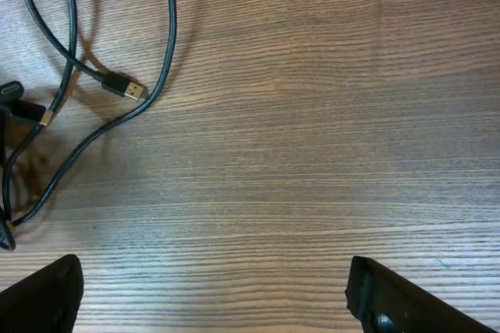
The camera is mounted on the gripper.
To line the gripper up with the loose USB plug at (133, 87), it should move 7 cm to the left and 1 cm up.
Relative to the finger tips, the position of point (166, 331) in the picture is lower.
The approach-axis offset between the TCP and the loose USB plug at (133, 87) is 19 cm.
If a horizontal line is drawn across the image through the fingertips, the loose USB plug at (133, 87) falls above it.
